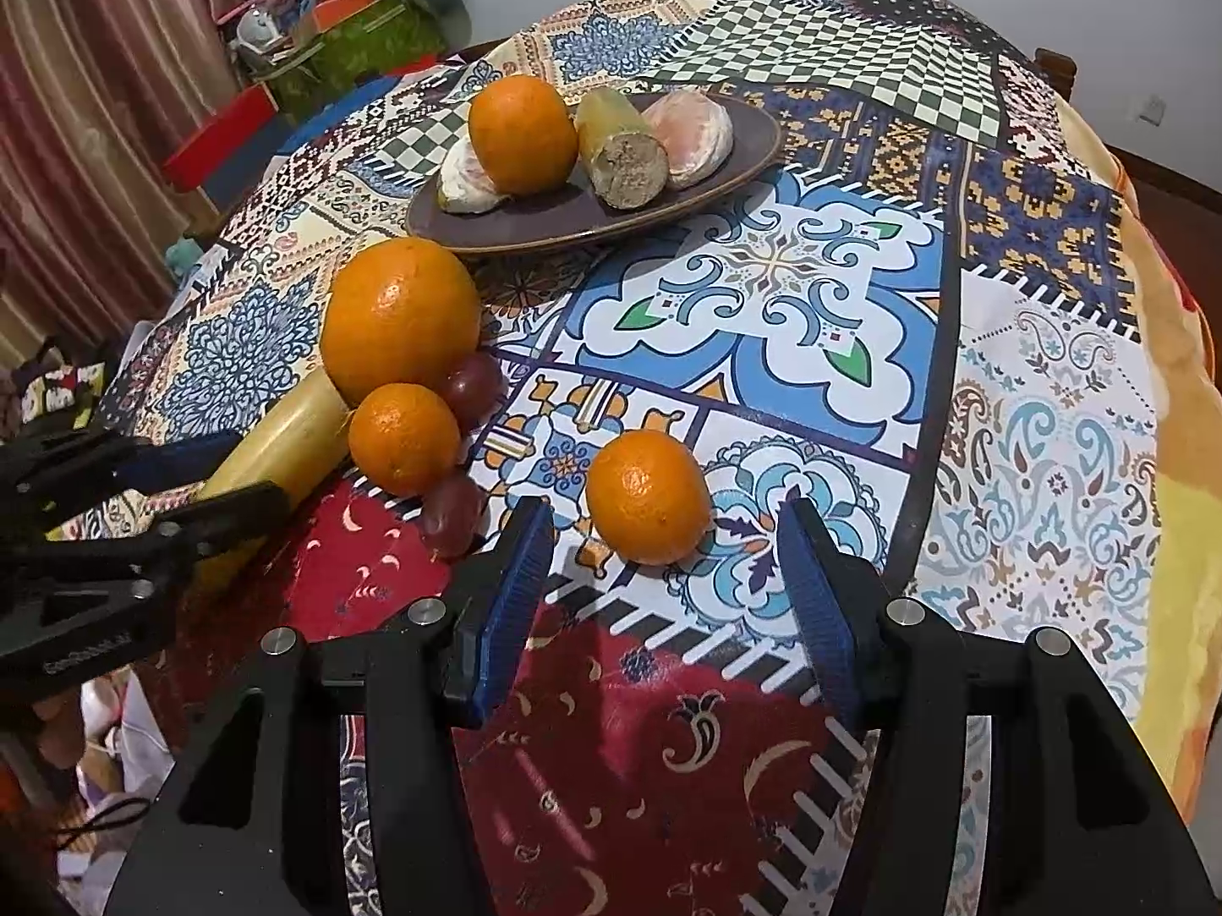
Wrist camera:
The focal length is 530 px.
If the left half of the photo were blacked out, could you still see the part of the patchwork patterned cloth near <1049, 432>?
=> yes
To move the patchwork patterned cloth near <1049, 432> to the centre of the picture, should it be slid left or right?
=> left
